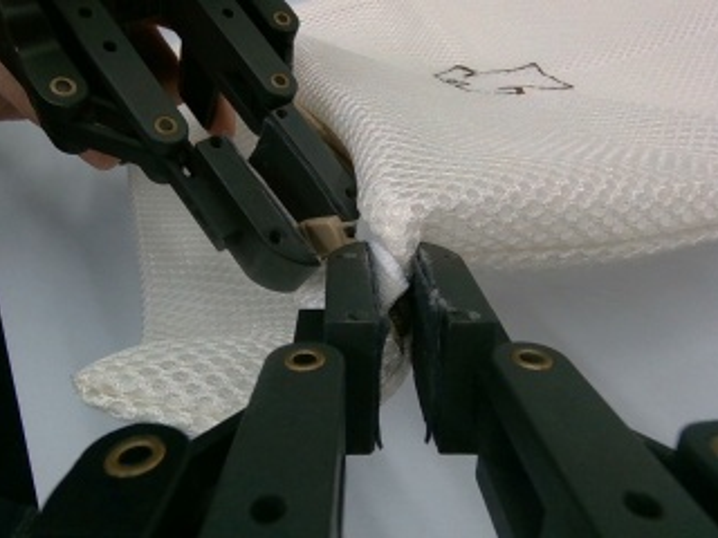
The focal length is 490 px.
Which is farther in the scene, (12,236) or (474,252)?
(12,236)

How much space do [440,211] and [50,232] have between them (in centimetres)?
21.6

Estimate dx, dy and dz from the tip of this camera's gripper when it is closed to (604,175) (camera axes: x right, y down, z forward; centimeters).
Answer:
(5.0, -2.9, 0.5)

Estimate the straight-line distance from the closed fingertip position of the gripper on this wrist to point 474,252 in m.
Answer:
0.02

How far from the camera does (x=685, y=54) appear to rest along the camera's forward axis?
0.716ft

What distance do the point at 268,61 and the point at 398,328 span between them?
0.09 m

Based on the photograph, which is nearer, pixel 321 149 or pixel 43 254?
pixel 321 149

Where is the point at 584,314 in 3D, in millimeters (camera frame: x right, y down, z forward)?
(77, 16, 166)

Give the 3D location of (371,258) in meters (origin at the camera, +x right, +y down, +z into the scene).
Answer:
(0.003, -0.002, 0.099)

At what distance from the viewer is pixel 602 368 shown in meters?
0.15

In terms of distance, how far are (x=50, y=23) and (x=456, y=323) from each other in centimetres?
12.8

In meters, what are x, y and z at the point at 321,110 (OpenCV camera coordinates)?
(-0.012, -0.051, 0.156)

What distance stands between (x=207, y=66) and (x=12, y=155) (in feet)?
0.66

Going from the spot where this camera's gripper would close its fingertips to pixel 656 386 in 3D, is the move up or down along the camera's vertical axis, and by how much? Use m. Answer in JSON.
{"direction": "down", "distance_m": 0.030}

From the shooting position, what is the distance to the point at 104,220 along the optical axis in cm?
23.7

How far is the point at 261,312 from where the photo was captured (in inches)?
6.00

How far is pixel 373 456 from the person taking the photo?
15.0 centimetres

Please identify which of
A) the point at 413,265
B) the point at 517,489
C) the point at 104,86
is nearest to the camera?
the point at 517,489

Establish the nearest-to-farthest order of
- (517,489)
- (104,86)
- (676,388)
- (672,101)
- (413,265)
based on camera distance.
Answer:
(517,489) < (413,265) < (104,86) < (676,388) < (672,101)

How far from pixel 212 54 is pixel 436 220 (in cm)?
9.7

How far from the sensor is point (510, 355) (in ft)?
0.23

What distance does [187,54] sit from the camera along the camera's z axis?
0.16 m

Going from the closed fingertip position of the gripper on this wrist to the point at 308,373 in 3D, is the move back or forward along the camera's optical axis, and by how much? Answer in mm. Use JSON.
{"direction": "back", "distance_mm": 46}

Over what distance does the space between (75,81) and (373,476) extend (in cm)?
13.3

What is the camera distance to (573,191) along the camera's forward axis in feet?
0.36

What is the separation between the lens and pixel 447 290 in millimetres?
82

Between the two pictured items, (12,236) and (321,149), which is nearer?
(321,149)
